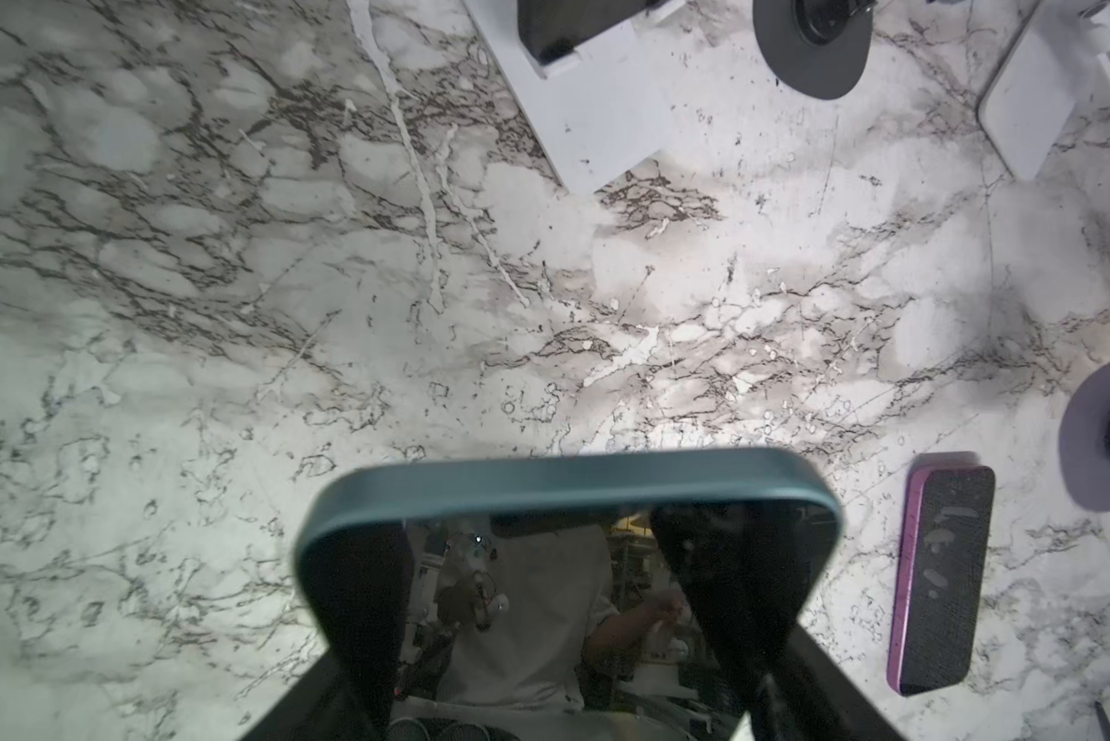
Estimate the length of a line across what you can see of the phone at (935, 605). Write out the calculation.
True span ≈ 14.6 cm
Edges: (924, 691), (954, 467)
Span in the image = √((954 - 924)² + (691 - 467)²) = 226 px
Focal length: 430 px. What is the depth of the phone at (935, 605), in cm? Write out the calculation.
Depth = focal length × true span / span in the image = 430 × 14.6 / 226 = 27.8 cm
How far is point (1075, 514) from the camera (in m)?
0.347
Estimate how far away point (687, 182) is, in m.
0.225
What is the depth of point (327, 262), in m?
0.179
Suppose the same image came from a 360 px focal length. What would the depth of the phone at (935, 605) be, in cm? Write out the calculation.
Depth = focal length × true span / span in the image = 360 × 14.6 / 226 = 23.3 cm
